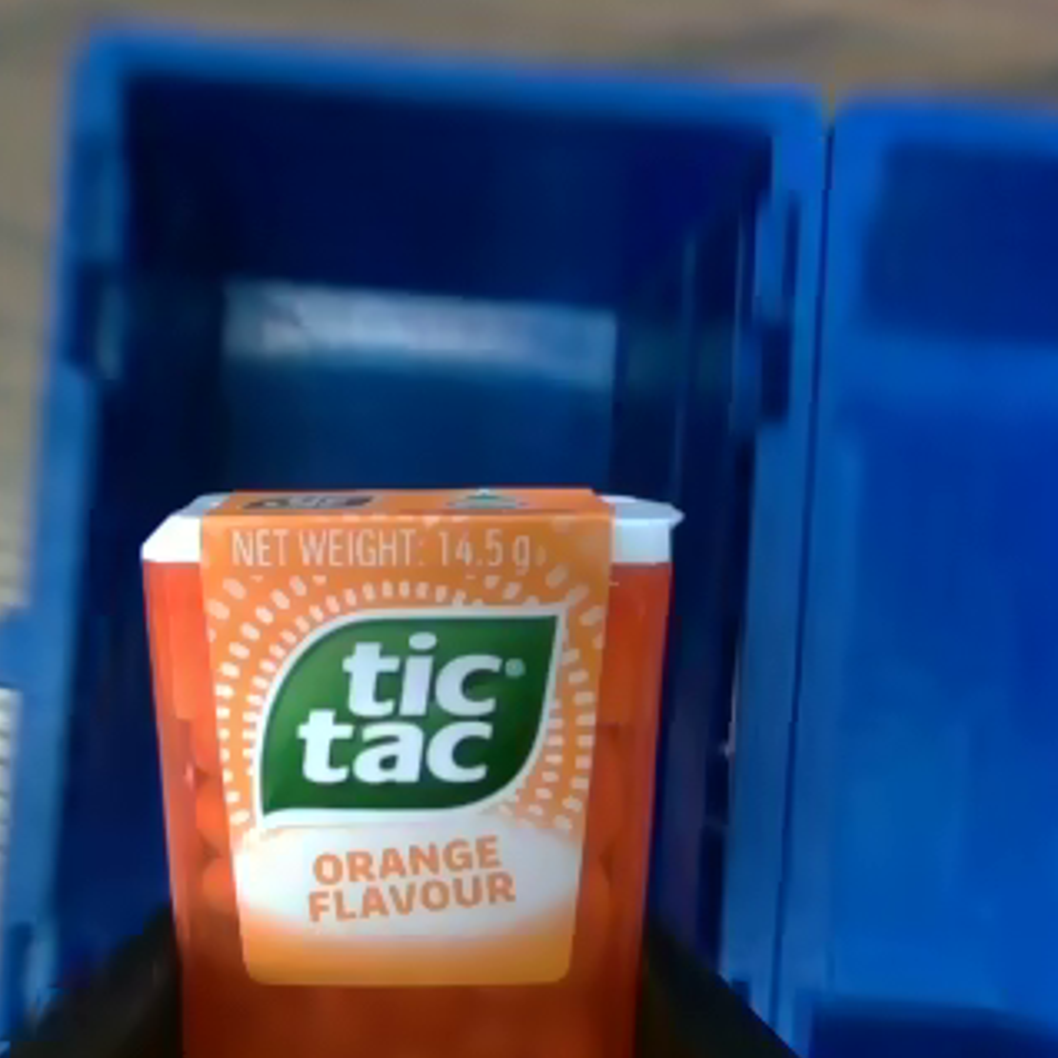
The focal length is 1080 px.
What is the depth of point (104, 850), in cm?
14.7
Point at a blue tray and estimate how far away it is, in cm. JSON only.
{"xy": [1049, 430], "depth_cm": 22.6}
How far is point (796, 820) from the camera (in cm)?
13.8
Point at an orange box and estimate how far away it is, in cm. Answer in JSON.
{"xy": [404, 637], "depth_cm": 7.5}
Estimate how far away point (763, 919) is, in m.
0.14
